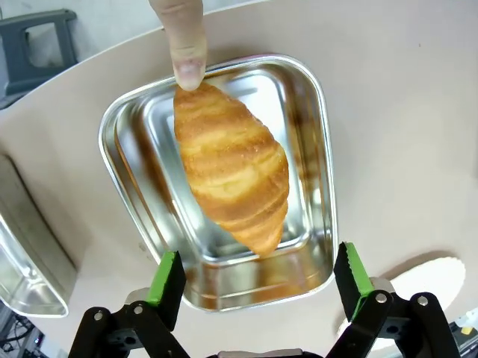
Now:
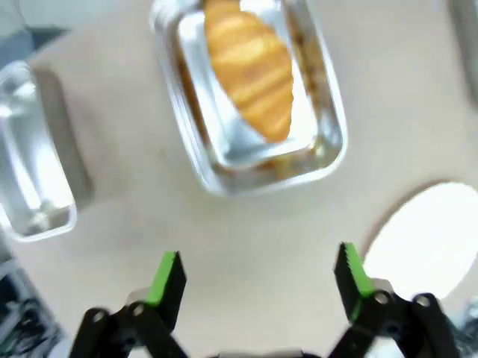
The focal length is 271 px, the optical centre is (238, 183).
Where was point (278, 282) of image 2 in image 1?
[260, 335]
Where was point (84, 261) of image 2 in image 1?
[78, 314]
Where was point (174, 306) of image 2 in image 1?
on the gripper
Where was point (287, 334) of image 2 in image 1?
out of view
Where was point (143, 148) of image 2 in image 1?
[119, 240]
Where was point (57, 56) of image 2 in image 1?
[6, 135]
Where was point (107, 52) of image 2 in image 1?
[60, 138]
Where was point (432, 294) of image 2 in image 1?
on the gripper
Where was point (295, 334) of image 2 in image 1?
out of view
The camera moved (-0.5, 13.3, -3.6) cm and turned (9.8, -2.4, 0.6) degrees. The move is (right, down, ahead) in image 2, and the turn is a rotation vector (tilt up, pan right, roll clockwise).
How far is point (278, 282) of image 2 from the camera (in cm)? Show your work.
Same point in image 1: (260, 335)
Lens distortion: too large to triangulate
Depth ~ 31.9 cm
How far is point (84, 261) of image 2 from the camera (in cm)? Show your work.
Same point in image 1: (78, 314)
Lens distortion: too large to triangulate
Depth ~ 31.3 cm
